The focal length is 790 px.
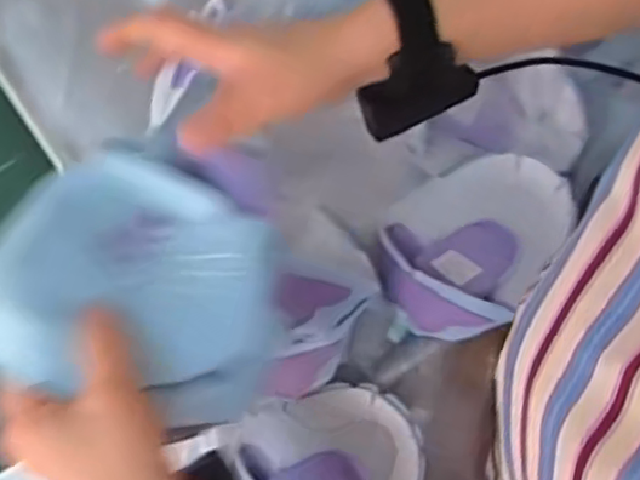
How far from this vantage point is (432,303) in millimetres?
616

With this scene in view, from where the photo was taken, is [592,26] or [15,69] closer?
[592,26]

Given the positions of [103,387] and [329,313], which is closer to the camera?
[103,387]

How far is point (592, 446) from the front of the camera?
277 millimetres

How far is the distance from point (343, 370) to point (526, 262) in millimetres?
171

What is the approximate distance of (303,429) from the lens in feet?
2.127

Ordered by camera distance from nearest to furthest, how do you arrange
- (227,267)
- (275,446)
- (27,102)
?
(227,267) → (275,446) → (27,102)

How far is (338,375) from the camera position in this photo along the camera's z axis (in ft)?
2.136

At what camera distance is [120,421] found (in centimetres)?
36.5

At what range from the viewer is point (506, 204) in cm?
65.5

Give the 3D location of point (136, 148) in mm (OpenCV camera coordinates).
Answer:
(-98, -49, 423)

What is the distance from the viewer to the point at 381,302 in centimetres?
65.1

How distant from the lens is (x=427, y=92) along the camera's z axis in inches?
17.98

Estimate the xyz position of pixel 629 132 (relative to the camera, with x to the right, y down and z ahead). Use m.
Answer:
(0.252, -0.087, 0.650)

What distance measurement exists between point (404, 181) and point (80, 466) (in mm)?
409

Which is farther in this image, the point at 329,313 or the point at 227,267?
the point at 329,313

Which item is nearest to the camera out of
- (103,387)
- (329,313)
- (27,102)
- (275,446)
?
(103,387)

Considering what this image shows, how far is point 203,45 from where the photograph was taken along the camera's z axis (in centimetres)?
42.1

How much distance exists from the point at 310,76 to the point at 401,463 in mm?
332

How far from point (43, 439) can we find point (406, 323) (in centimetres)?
35.2

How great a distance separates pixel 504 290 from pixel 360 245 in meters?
0.119

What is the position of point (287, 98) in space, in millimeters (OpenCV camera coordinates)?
(-17, -74, 416)

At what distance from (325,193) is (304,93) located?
0.265 metres
